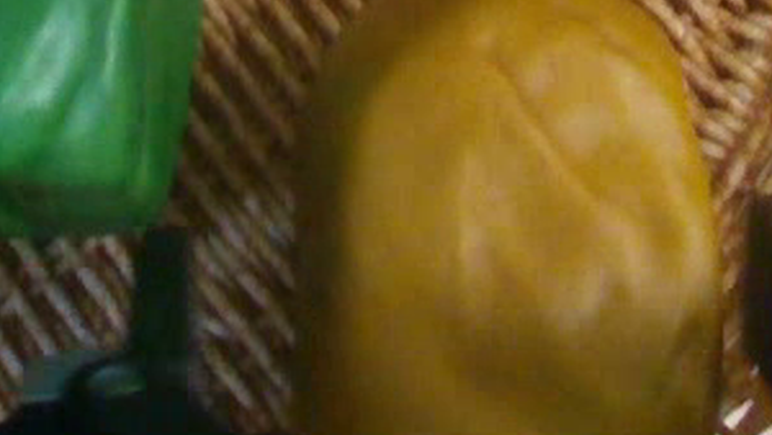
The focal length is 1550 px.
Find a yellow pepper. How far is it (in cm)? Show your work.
Location: (510, 250)
Edge pixels: (299, 231), (714, 231)
Apparent size = 714 - 299 = 415 px
Real size: about 4.7 cm
Distance from the camera = focal length * real size / apparent size = 1550 * 4.7 / 415 = 17.6 cm
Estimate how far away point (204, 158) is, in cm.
22.8
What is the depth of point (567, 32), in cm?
18.3
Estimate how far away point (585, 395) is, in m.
0.17
